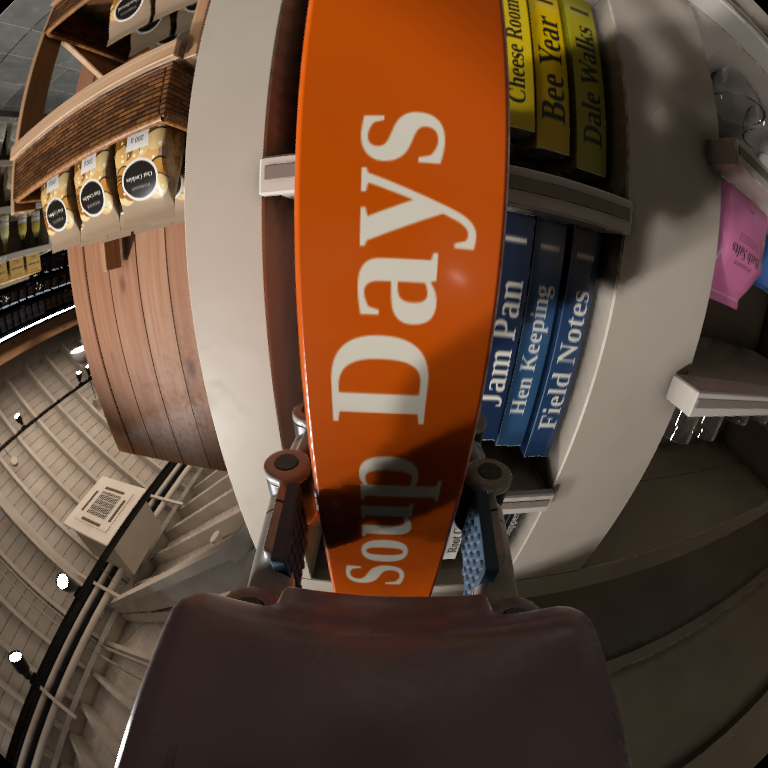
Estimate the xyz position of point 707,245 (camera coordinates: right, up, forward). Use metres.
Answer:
(0.352, 0.151, 0.197)

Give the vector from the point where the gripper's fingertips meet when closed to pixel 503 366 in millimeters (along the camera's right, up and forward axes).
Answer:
(114, 33, 159)

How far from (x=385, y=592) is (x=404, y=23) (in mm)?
150

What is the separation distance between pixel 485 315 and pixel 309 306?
3.1 cm

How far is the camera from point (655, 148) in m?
0.17

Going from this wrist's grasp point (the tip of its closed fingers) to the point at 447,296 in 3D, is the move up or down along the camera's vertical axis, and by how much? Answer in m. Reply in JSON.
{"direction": "up", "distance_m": 0.031}

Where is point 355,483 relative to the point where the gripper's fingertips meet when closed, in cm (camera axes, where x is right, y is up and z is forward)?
(-0.9, -0.7, -6.7)

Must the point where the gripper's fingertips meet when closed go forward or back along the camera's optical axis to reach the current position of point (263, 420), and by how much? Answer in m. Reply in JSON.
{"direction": "forward", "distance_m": 0.165}

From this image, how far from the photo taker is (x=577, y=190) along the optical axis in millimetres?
188

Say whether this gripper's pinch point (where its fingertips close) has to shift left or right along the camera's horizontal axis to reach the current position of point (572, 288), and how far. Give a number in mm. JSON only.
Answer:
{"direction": "right", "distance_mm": 177}

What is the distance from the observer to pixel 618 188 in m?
0.20

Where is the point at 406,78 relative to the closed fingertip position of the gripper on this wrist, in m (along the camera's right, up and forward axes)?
(0.001, 0.066, -0.104)

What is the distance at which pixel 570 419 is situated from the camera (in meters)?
0.32

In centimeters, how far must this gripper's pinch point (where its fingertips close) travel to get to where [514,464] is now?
32.0

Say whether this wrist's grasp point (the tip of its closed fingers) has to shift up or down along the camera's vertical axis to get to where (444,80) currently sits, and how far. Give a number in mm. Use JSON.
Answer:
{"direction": "up", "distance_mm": 65}

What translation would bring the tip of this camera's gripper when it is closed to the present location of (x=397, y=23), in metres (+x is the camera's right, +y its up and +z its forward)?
(0.000, 0.077, -0.110)

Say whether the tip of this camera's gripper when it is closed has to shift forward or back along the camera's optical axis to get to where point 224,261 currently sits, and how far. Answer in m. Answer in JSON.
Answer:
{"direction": "forward", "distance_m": 0.097}

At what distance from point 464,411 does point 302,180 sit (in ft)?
0.17

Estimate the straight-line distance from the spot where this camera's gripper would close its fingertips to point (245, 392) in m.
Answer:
0.20

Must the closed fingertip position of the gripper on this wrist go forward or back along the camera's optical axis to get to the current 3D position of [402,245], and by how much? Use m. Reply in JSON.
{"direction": "back", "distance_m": 0.090}
